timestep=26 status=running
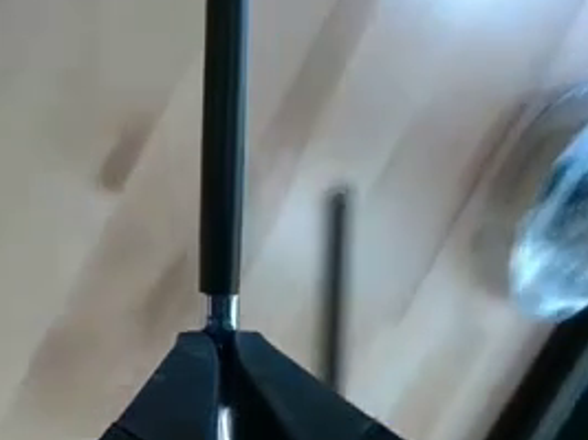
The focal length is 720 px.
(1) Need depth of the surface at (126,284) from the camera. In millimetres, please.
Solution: 190 millimetres.
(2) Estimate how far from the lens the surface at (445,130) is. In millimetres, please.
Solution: 264 millimetres.
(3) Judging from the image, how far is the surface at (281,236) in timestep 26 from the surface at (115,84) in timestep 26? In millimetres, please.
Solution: 79 millimetres.
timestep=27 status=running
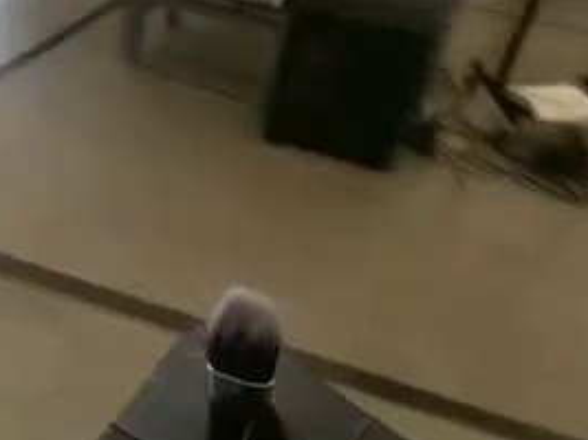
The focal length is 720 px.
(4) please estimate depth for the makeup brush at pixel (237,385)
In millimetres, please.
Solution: 88 millimetres.
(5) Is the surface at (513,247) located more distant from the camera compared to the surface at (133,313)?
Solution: Yes.
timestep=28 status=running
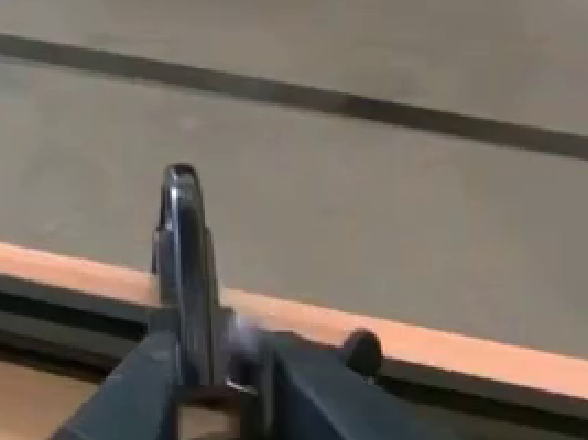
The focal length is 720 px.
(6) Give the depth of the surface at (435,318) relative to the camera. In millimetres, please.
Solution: 1323 millimetres.
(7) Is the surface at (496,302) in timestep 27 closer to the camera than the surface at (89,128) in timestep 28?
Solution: No.
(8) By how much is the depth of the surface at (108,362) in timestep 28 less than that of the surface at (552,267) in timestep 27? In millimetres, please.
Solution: 2137 millimetres.
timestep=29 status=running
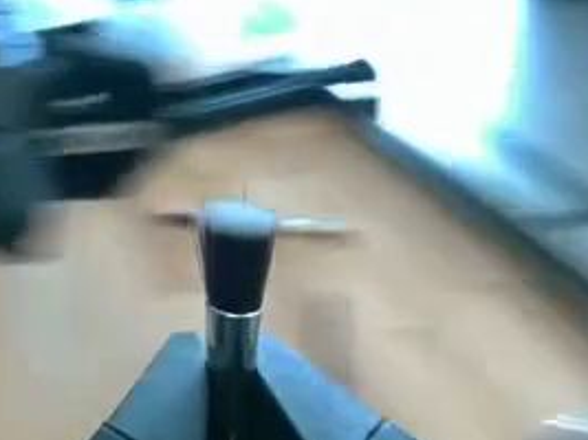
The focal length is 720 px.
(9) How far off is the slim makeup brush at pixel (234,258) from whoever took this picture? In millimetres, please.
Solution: 88 millimetres.
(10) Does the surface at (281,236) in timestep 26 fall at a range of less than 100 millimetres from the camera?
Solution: No.
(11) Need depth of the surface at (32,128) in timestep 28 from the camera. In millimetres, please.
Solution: 1421 millimetres.
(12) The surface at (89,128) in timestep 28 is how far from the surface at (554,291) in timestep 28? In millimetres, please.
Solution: 948 millimetres.
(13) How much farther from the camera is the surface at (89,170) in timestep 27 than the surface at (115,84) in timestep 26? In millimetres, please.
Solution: 2023 millimetres.
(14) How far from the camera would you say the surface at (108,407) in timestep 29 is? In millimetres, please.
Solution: 366 millimetres.
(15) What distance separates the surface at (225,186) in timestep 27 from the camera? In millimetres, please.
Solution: 2287 millimetres.
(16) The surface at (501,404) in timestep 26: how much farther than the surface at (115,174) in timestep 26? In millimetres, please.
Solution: 206 millimetres.
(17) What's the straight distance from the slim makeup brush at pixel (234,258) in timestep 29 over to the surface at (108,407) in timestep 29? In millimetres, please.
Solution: 307 millimetres.
